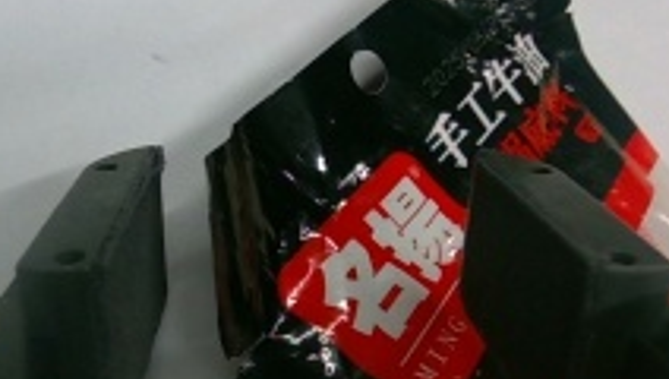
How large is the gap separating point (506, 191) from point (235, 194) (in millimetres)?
39

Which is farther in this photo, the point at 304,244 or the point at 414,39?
the point at 414,39

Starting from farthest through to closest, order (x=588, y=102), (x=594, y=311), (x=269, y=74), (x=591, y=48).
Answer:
(x=591, y=48)
(x=588, y=102)
(x=269, y=74)
(x=594, y=311)

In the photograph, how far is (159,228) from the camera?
9.4 centimetres

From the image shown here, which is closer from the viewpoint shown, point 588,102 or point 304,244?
point 304,244

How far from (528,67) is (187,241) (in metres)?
0.082

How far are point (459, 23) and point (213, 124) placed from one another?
0.181ft

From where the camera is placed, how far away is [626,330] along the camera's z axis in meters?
0.075

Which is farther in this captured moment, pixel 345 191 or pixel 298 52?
pixel 298 52

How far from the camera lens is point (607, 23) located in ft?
0.659

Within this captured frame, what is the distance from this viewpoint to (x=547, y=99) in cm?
15.0

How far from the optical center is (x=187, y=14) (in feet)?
0.432

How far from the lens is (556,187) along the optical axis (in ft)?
0.302

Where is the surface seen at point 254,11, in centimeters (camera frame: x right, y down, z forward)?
(-1.7, -3.6, 14.0)

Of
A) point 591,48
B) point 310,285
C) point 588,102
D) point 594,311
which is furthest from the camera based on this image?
point 591,48

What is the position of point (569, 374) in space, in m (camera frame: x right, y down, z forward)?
(0.026, 0.021, 0.077)

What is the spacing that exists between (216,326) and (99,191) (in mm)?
33

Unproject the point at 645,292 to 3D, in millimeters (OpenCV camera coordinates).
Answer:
(32, 11, 74)

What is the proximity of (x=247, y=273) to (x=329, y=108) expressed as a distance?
0.035 meters

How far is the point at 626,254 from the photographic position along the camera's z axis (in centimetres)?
7.6

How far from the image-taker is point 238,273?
100 mm

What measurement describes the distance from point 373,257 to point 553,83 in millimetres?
67

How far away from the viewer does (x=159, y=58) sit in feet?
0.407
